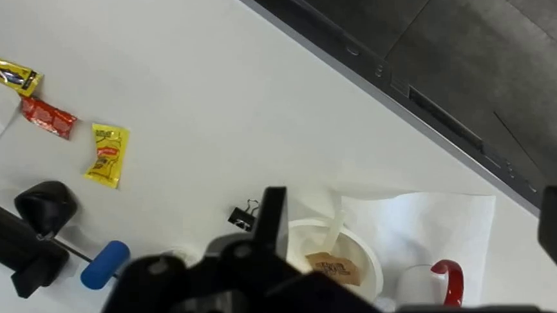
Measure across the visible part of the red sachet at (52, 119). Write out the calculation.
True size ≈ 6.2 cm
Opposite edges: (21, 104), (72, 129)
Size in pixels = √((72 − 21)² + (129 − 104)²) = 57 px
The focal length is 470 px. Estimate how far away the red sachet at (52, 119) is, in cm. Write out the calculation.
Distance = focal length × true size / size in pixels = 470 × 6.2 / 57 = 51.1 cm
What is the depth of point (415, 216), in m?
0.545
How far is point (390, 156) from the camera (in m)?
0.520
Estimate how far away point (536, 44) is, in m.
1.292
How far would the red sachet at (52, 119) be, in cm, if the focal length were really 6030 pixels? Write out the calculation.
Distance = focal length × true size / size in pixels = 6030 × 6.2 / 57 = 655.9 cm
